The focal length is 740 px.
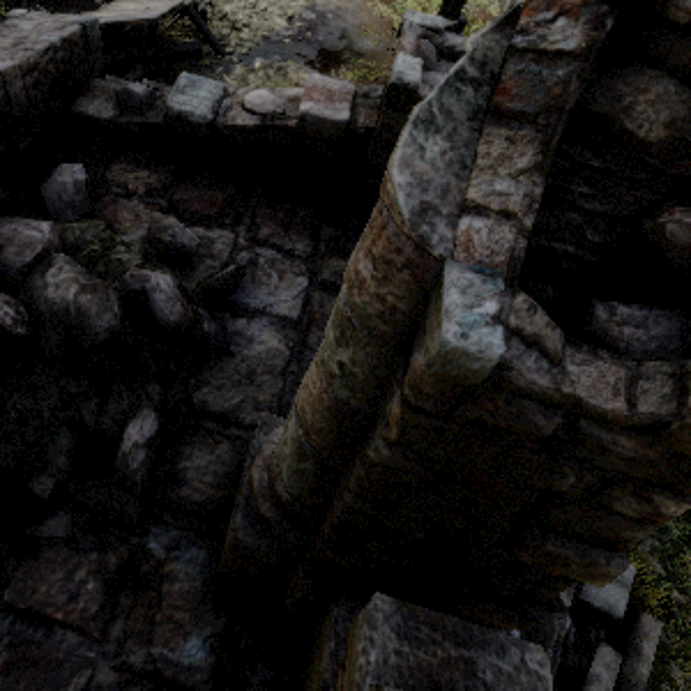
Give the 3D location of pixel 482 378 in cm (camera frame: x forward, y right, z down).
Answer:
(299, 49, 9)

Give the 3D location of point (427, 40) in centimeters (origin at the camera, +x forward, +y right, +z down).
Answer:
(802, 90, -343)

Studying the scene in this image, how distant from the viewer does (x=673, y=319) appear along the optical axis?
320 centimetres

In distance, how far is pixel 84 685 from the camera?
580 cm

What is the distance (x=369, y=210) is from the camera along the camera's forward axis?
29.3 feet

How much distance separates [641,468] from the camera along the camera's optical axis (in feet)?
11.1

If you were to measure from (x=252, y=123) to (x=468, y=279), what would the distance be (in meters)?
6.12

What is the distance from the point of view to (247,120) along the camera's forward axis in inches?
331

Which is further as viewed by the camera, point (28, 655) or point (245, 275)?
point (245, 275)

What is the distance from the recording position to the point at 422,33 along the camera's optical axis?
8.01 meters

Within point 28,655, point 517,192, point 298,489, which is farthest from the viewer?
point 28,655

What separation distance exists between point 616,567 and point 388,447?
1.27 metres

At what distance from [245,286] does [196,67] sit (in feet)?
21.8

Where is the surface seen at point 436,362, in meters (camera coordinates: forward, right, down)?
(2.96, 0.32, 0.04)

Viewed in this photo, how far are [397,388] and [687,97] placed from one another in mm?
1676

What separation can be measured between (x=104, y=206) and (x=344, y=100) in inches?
121

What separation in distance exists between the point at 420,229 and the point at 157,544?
446 cm

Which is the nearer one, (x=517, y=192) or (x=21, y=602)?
(x=517, y=192)

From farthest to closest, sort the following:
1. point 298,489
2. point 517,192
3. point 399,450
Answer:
point 298,489
point 399,450
point 517,192

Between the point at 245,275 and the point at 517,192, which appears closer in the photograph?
the point at 517,192

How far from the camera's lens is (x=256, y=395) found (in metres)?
7.42

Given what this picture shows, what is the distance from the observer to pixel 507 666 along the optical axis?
397 cm

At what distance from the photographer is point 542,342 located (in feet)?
9.80
